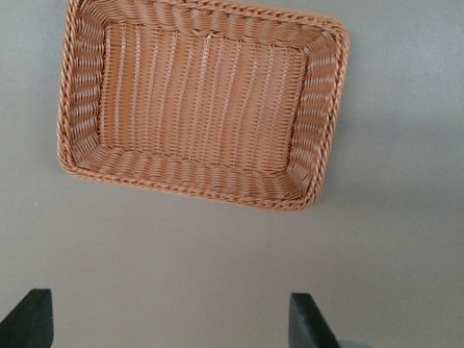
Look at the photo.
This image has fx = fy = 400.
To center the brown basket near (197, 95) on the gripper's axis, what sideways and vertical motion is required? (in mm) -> 10 right, 119 up
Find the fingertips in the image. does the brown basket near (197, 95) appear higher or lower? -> higher
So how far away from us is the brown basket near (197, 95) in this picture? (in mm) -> 556
